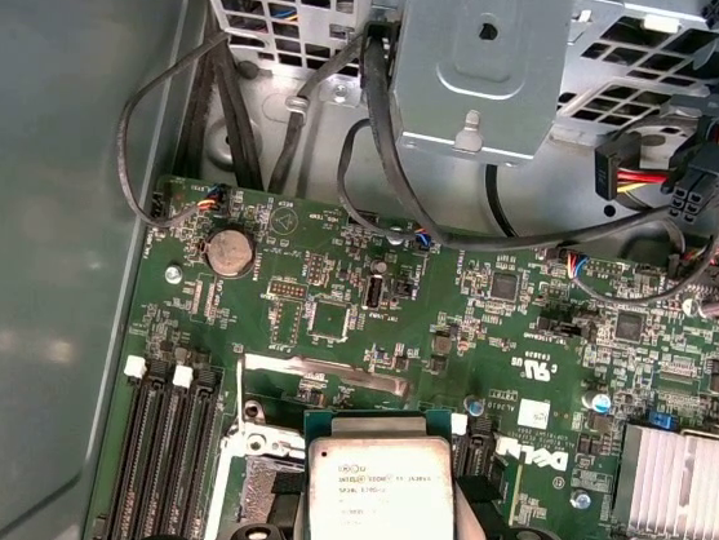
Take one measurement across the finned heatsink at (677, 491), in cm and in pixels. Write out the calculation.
Actual span ≈ 4.2 cm
Endpoints: (670, 537), (686, 436)
Span in the image = √((686 - 670)² + (537 - 436)²) = 102 px
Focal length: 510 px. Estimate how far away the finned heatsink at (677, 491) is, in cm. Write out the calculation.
Depth = focal length · actual span / span in the image = 510 · 4.2 / 102 = 21.0 cm
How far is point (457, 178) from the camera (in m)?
0.244
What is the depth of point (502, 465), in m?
0.221
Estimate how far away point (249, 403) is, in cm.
22.3
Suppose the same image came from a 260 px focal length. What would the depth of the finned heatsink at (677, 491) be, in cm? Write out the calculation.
Depth = focal length · actual span / span in the image = 260 · 4.2 / 102 = 10.7 cm
